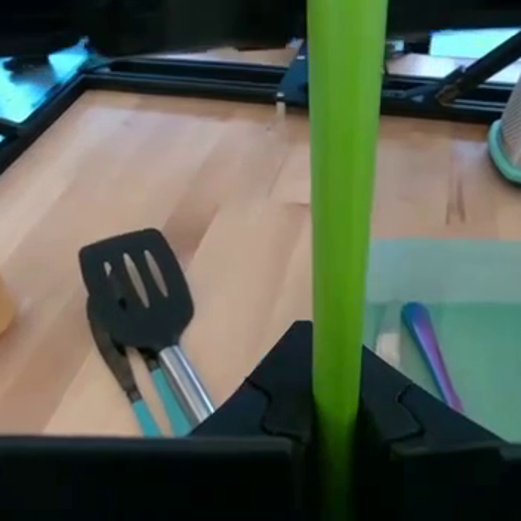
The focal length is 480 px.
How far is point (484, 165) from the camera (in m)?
0.55
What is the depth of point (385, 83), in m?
0.64
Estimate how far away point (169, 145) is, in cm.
61.4
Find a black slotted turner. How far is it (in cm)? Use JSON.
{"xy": [145, 321], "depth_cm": 40.8}
